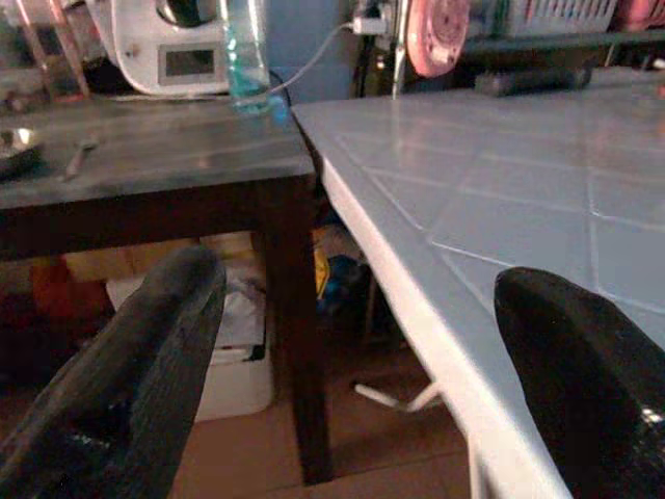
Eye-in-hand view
depth to the surface at (45, 167) (m) ... 0.494
the surface at (643, 41) depth (m) ... 0.833
lens-to-surface at (187, 58) distance (m) ... 0.778
proximity winner the surface at (520, 252) vs the surface at (261, 69) ... surface at (520, 252)
depth at the surface at (235, 308) (m) ... 0.936
